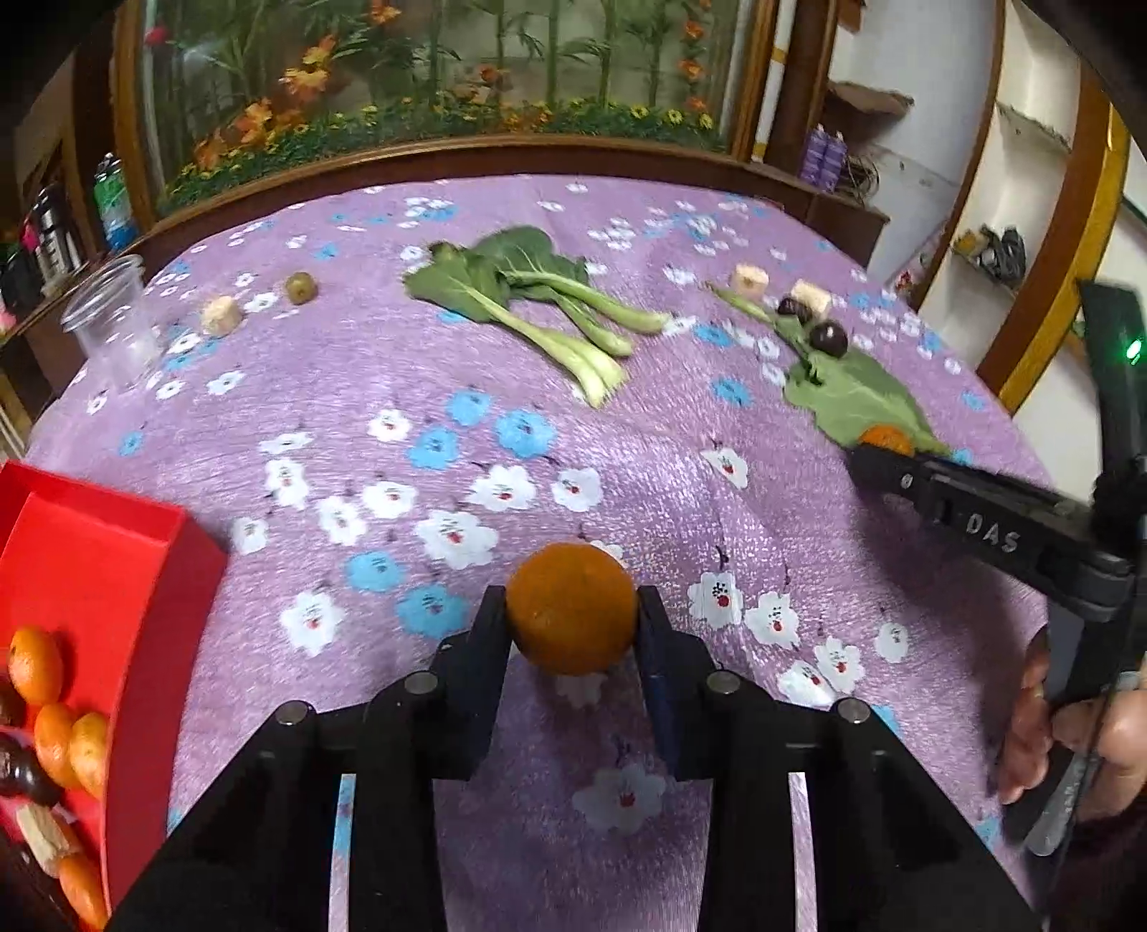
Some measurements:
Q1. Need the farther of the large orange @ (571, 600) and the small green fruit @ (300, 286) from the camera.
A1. small green fruit

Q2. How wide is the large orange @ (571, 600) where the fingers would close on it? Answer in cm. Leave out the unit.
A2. 3.3

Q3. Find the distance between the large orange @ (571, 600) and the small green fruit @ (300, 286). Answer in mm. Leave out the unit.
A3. 293

